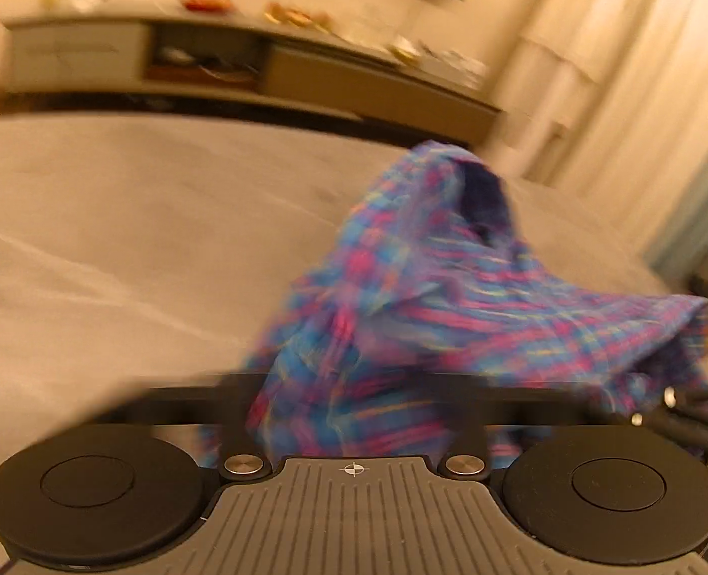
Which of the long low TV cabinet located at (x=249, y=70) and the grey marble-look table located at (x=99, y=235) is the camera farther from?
That's the long low TV cabinet.
